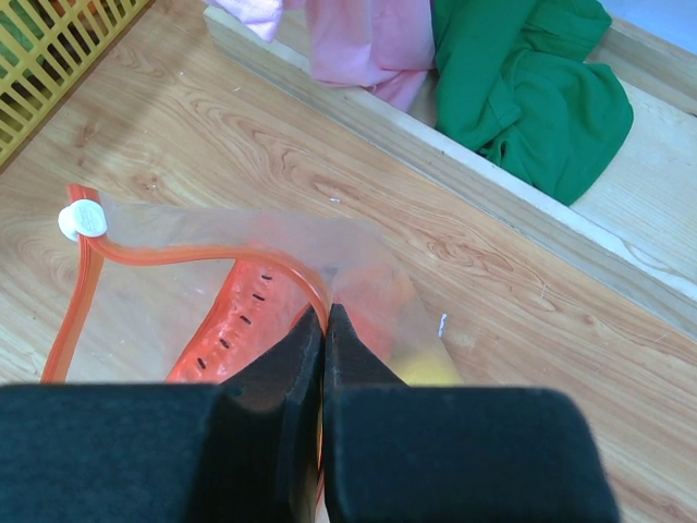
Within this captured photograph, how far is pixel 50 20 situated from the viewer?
1.254ft

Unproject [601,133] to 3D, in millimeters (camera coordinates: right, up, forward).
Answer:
(259, 126, 424)

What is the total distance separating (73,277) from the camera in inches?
15.19

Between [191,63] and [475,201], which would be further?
[191,63]

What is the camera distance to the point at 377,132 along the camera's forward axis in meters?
0.407

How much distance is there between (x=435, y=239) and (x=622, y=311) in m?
0.183

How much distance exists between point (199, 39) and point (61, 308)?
31.5 centimetres

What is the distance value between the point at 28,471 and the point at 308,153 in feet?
1.365

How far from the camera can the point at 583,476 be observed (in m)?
0.029

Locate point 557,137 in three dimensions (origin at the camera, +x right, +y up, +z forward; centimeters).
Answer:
(19.7, 11.2, 39.2)

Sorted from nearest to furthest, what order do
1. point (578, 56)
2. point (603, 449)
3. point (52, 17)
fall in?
point (603, 449)
point (52, 17)
point (578, 56)

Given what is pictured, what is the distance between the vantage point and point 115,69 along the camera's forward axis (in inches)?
17.81

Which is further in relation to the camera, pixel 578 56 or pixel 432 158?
pixel 578 56

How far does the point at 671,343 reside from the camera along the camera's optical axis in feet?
1.242

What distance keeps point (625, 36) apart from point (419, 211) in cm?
27.2

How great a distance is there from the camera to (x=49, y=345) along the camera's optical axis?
14.43 inches

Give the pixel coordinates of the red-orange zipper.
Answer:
[164,260]

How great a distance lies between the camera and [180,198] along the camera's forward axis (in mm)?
410
